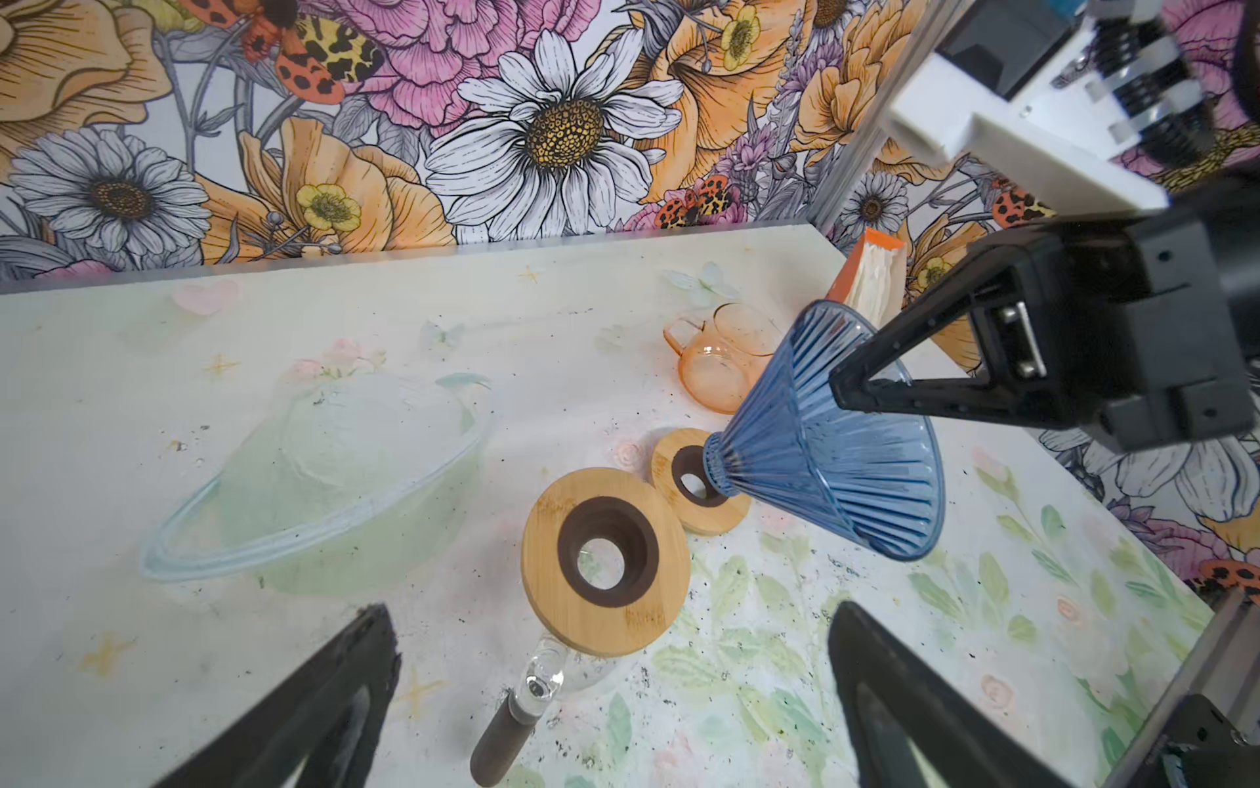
Which side of the photo, top or bottom, should a crop start from so that the dark brown handle at (x=505, y=734) disappears before the round wooden collar at (x=597, y=504)?
bottom
In pixel coordinates with the origin at the top-left and y increasing downward, which has the larger y value: the round wooden collar at (x=597, y=504) or the dark brown handle at (x=505, y=734)?
the dark brown handle
